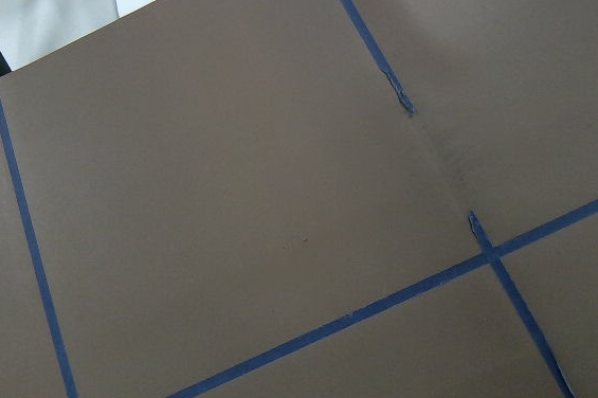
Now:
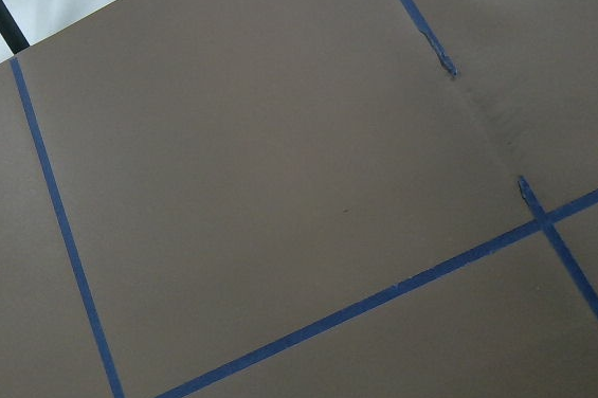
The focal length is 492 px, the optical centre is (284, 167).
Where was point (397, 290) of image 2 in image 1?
[352, 319]
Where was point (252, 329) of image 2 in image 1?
[212, 355]
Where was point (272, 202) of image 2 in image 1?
[236, 230]
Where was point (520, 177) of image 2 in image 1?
[470, 211]
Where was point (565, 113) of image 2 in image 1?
[513, 152]
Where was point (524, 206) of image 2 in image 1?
[473, 240]
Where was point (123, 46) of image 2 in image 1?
[99, 75]
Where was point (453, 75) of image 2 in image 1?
[410, 113]
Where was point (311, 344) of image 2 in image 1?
[268, 370]
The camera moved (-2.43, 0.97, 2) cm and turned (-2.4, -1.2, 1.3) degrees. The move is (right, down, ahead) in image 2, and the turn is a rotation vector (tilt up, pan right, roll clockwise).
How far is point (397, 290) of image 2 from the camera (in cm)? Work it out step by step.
In image 1: (352, 319)
Lens distortion: small
With the camera's turn undone = (352, 319) rotated by (2.4, 1.2, -1.3) degrees = (365, 295)
Shift in x = 365 - 397 = -32 px
Pixels from centre = 365 - 284 = 81 px
Depth = (focal length * move right - pixels from centre * move ahead) / shift = (492 * (-2.43) - 81 * 2) / (-32) = (-1195.56 - 162) / (-32) = -1357.56 / (-32) = 42.4 cm
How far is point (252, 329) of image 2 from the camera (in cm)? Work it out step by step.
In image 1: (212, 355)
Lens distortion: small
With the camera's turn undone = (212, 355) rotated by (2.4, 1.2, -1.3) degrees = (227, 333)
Shift in x = 227 - 252 = -25 px
Pixels from centre = 227 - 284 = -57 px
Depth = (focal length * move right - pixels from centre * move ahead) / shift = (492 * (-2.43) - (-57) * 2) / (-25) = (-1195.56 - (-114)) / (-25) = -1081.56 / (-25) = 43.3 cm
